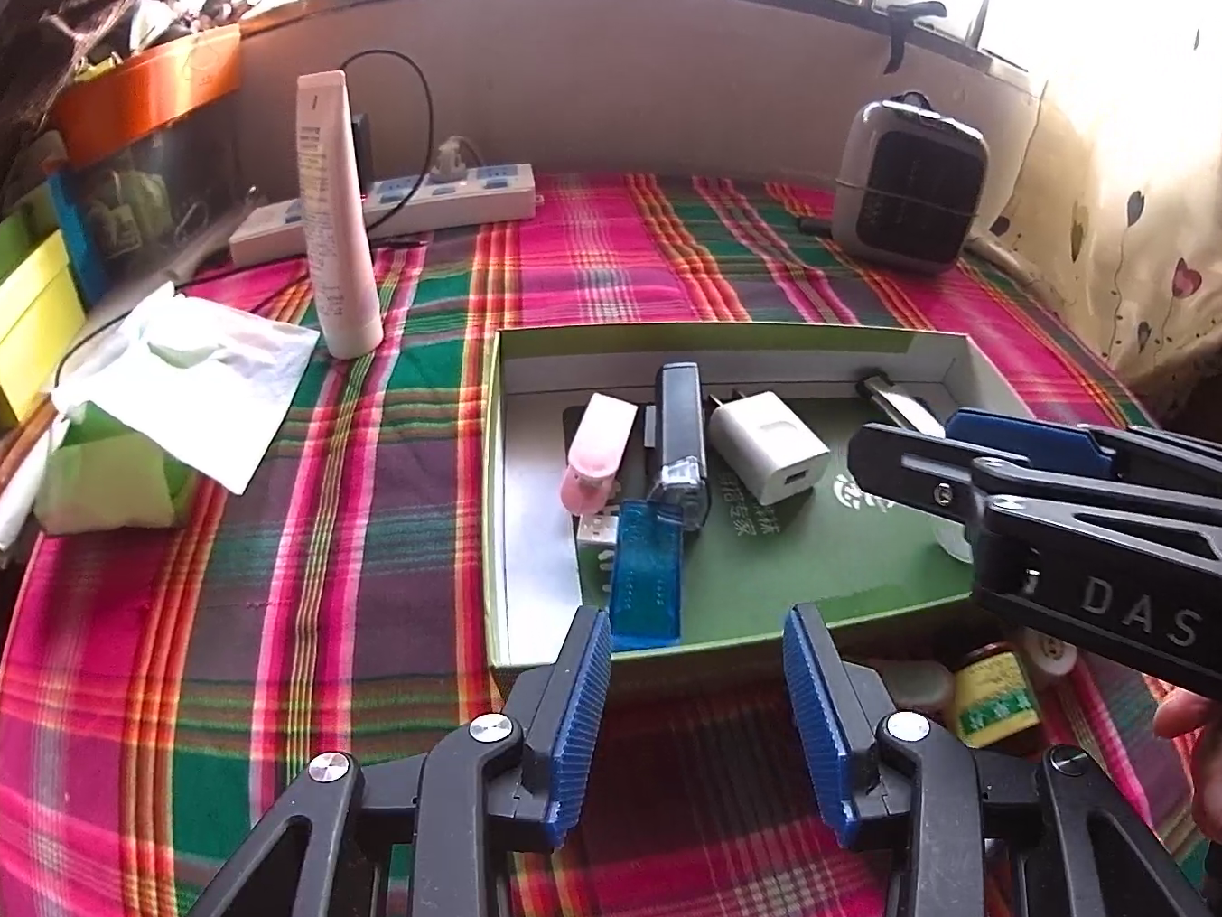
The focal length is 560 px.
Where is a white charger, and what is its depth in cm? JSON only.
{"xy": [768, 445], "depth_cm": 21.0}
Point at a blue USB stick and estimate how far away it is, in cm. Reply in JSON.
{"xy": [645, 575], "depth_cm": 17.1}
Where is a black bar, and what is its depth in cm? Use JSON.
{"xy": [679, 424], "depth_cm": 20.2}
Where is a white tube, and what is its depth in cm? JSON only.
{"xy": [332, 216], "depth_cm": 19.0}
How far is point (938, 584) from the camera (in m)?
0.203
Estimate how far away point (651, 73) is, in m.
0.441
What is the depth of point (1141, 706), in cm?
17.1
